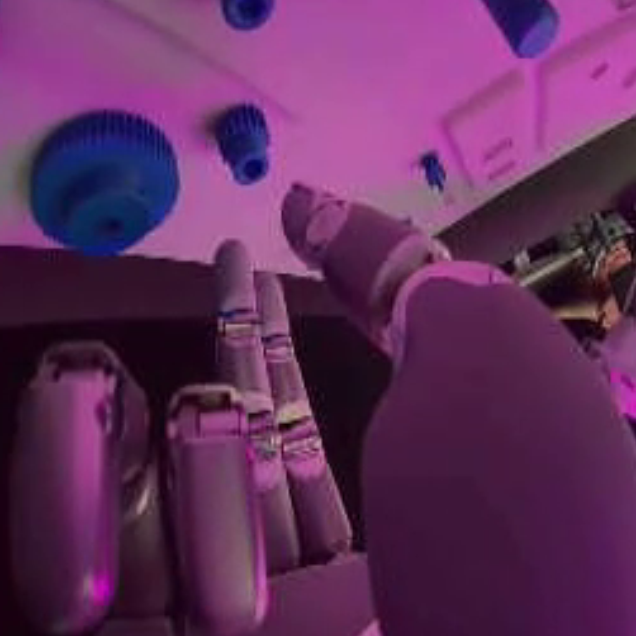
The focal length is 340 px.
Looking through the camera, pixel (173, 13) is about 3.4 inches away.
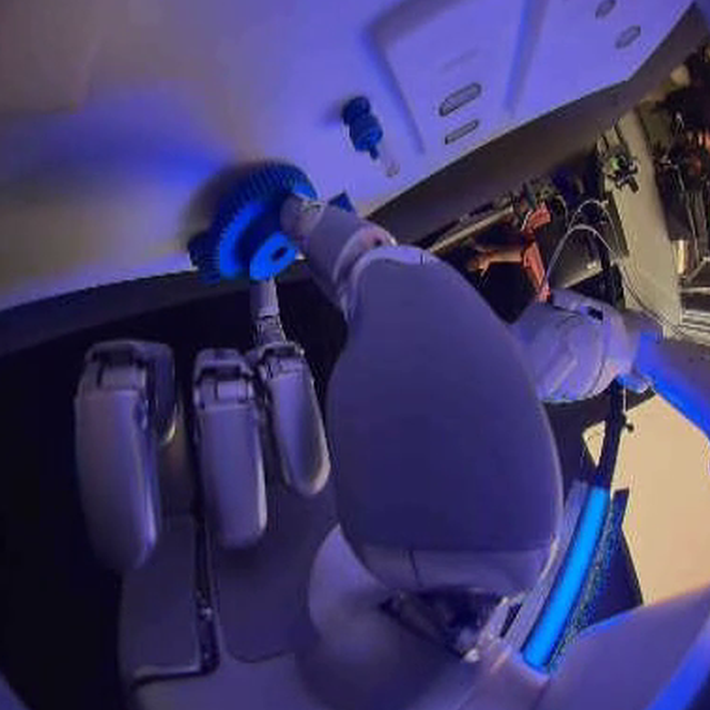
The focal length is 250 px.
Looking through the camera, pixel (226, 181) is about 3.8 inches away.
